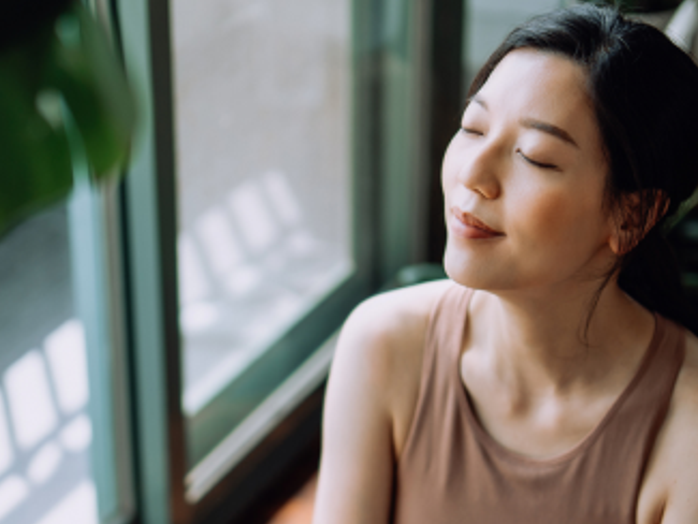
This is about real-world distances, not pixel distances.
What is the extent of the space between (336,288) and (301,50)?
488 mm

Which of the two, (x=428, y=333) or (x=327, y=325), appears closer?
(x=428, y=333)

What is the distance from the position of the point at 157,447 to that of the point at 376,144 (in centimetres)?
88

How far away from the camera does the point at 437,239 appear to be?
2694mm

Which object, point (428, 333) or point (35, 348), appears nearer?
point (428, 333)

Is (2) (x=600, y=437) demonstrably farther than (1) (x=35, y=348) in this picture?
No

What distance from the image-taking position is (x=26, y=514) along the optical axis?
178cm

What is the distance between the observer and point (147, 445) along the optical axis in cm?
188

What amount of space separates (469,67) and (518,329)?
1575 millimetres

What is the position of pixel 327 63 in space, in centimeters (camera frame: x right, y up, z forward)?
(-4, 35, 231)

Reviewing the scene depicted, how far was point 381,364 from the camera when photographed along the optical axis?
47.8 inches

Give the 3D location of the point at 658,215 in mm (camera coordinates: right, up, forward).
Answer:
(248, 37, 1063)

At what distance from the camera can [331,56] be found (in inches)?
91.1

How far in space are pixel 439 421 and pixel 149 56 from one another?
2.15 ft

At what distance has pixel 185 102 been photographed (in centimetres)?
191

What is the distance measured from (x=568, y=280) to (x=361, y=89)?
1.37 m

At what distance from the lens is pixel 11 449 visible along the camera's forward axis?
174 cm

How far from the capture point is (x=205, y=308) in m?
2.10

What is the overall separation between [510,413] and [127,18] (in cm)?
72

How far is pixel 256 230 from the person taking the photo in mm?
2245

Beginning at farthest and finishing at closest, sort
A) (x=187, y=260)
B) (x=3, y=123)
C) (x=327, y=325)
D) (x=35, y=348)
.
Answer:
(x=327, y=325) > (x=187, y=260) > (x=35, y=348) > (x=3, y=123)

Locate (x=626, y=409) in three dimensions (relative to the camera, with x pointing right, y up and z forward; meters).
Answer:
(0.24, -0.13, 1.15)

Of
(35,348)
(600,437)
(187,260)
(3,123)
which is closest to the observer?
(3,123)
